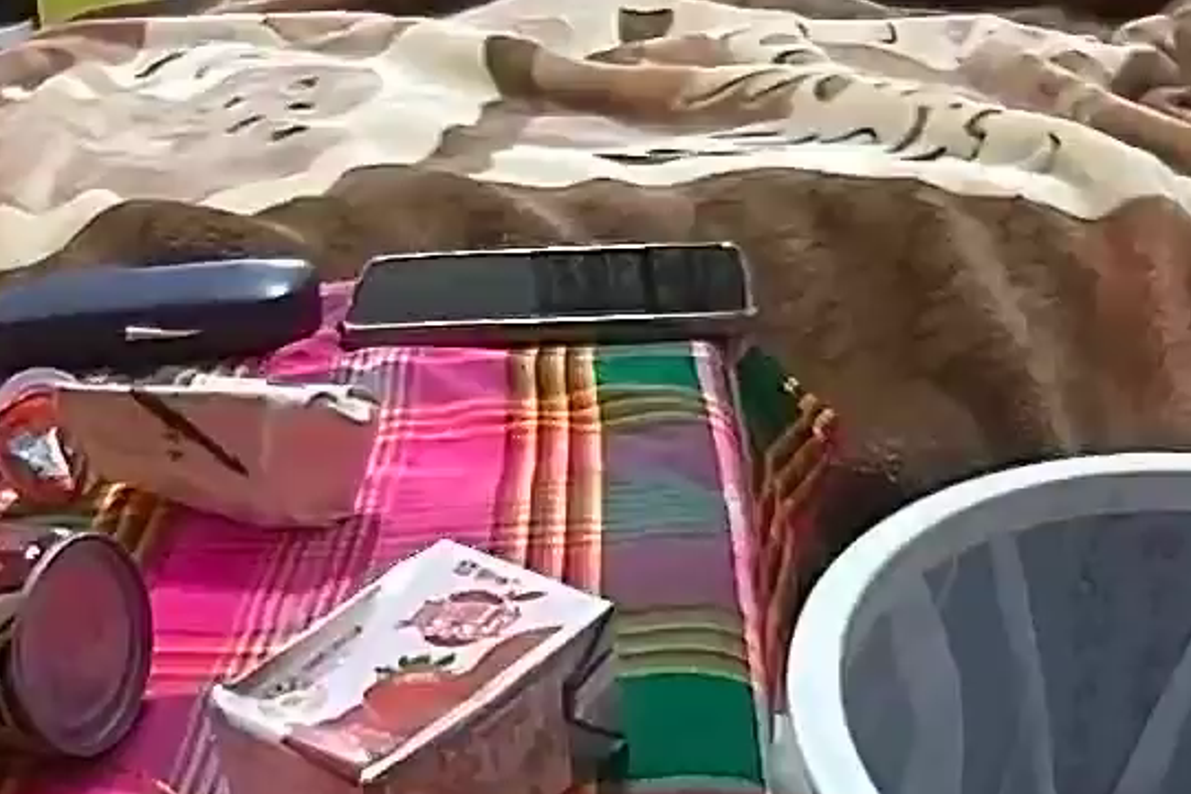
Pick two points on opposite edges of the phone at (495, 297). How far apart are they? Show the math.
Actual span ≈ 15.9 cm
Edges: (347, 303), (752, 289)
Apparent span = √((752 − 347)² + (303 − 289)²) = 405 px
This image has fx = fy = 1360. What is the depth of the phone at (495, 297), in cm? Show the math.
Depth = focal length × actual span ÷ apparent span = 1360 × 15.9 ÷ 405 = 53.4 cm
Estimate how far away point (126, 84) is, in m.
1.440
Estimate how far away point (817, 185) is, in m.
0.749
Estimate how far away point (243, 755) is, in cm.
25.9
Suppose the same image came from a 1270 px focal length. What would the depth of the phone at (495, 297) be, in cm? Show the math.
Depth = focal length × actual span ÷ apparent span = 1270 × 15.9 ÷ 405 = 49.9 cm
